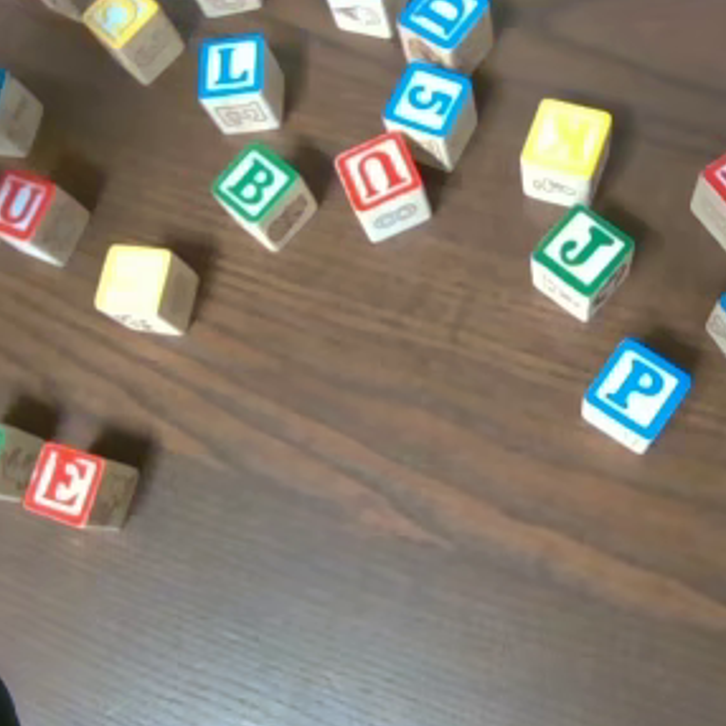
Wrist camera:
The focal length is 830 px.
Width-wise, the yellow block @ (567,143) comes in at 3 cm.
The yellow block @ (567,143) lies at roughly 33 cm from the camera.
